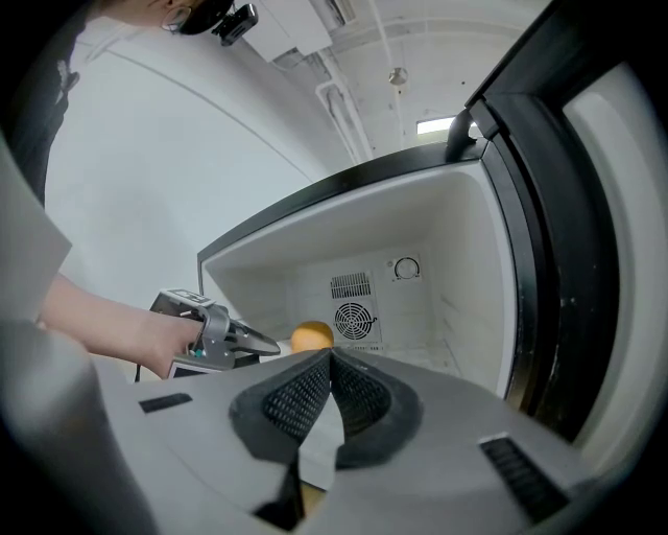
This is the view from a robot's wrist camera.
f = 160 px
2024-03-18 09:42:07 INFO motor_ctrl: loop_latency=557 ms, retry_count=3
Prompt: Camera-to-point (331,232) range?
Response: The depth is 16.1 centimeters.

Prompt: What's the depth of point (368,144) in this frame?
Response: Point (368,144) sits about 156.6 centimeters away.

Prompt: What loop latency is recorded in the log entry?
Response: The recorded loop latency is 557 ms.

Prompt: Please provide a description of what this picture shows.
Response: A wrist-level view past a gripper shows an open, white-lined appliance with a vent and a dial on its back wall, a rounded orange object near its opening, and a person's hand holding a gripping device at the left.

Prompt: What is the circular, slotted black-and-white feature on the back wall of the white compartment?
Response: It is a round fan vent.

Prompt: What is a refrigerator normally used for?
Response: Keeping food and drinks cold.

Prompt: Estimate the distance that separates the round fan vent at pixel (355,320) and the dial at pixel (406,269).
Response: ~14.3 centimeters

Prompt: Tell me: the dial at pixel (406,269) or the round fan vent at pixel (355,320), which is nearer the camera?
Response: The dial is closer to the camera.

